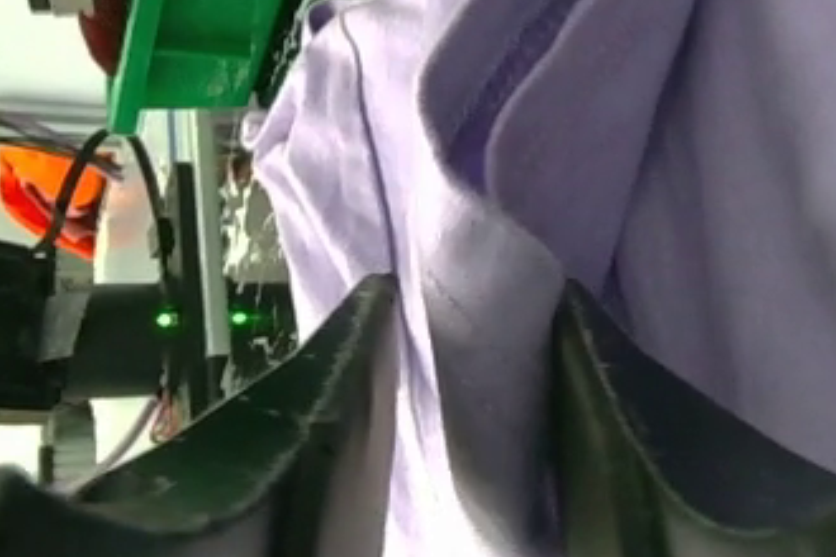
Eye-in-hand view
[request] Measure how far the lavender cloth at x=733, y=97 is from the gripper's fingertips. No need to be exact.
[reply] 2 in
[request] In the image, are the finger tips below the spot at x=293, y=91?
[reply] yes
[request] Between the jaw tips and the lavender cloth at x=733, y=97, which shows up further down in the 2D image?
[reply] the jaw tips
